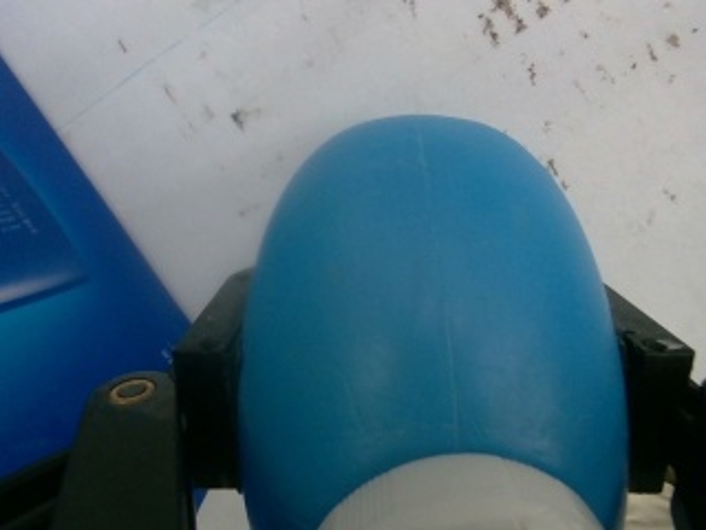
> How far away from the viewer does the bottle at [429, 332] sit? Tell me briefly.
The depth of the bottle at [429, 332] is 69 millimeters.
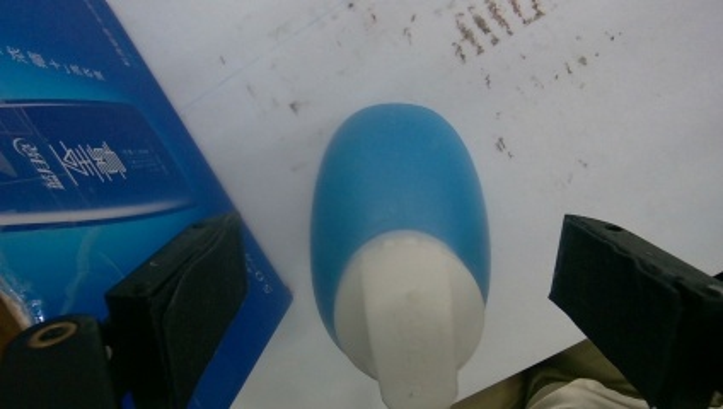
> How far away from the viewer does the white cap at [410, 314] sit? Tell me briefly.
The depth of the white cap at [410, 314] is 73 millimeters.
